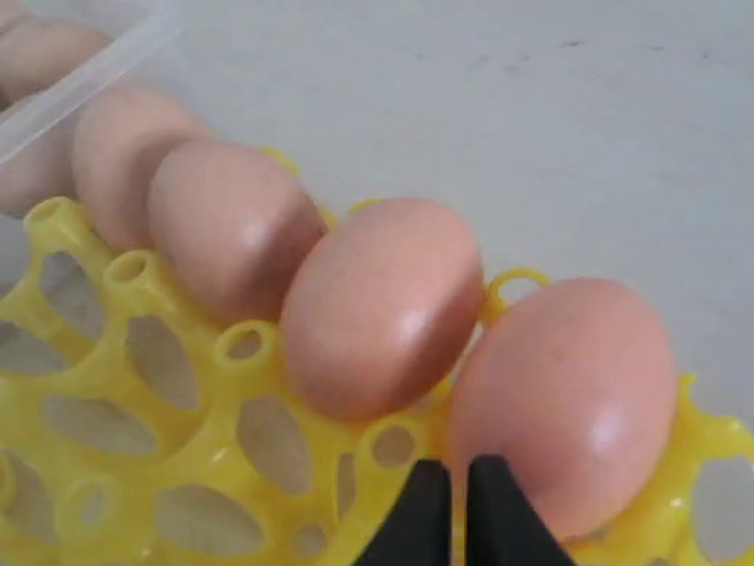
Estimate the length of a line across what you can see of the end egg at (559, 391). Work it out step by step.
Real span: about 4.1 cm
Edges: (482, 338), (659, 459)
Span in pixels = sqrt((659 - 482)^2 + (459 - 338)^2) = 214 px
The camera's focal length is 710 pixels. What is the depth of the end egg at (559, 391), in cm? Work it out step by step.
Depth = focal length * real span / span in pixels = 710 * 4.1 / 214 = 13.6 cm
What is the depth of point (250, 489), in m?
0.170
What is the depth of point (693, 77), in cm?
27.8
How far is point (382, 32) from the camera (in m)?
0.325
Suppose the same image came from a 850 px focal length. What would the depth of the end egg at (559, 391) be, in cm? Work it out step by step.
Depth = focal length * real span / span in pixels = 850 * 4.1 / 214 = 16.3 cm
